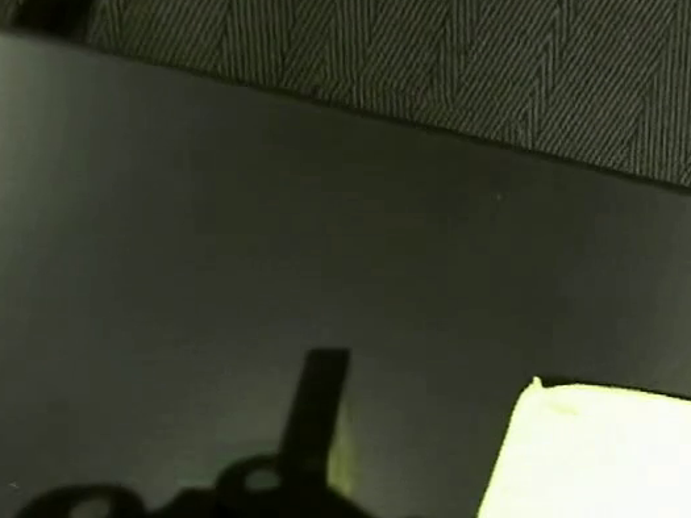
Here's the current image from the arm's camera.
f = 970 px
Q: Which one is more in the foreground, the point at [282, 20] or the point at [652, 237]?
A: point at [652, 237]
Q: checking depth order, the point at [585, 504] or the point at [574, 120] nearer the camera?
A: point at [585, 504]
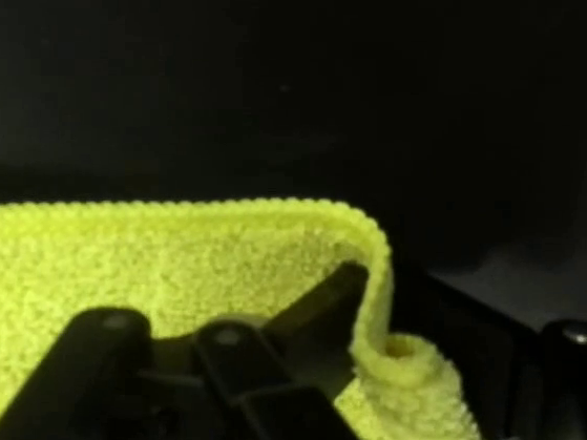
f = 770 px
Q: Which one is more in the foreground, the point at [552, 98] or the point at [292, 436]?
A: point at [292, 436]
Q: checking depth order, the point at [174, 418] or the point at [317, 225] nearer the camera?
A: point at [174, 418]
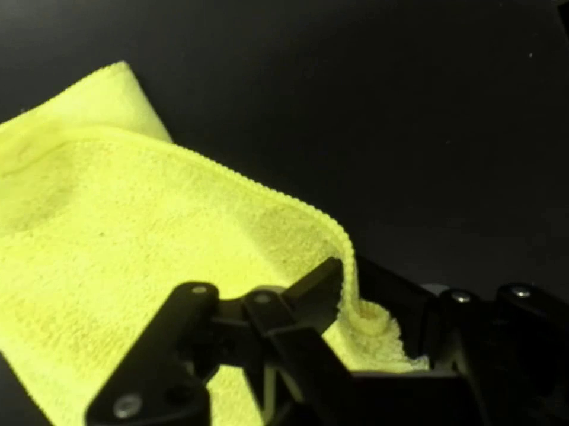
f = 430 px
Q: Which one is more in the foreground, the point at [259, 374] or the point at [172, 19]?
A: point at [259, 374]
Q: checking depth order, the point at [279, 306] or the point at [290, 155] nearer the camera?
A: point at [279, 306]
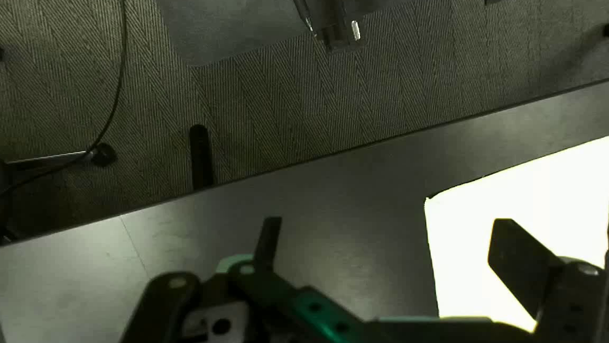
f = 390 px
Q: Which one is more in the foreground, the point at [573, 213] or the point at [40, 133]?
A: point at [573, 213]
Q: checking depth order, the point at [434, 196] or the point at [398, 121] nearer the camera?
A: point at [434, 196]
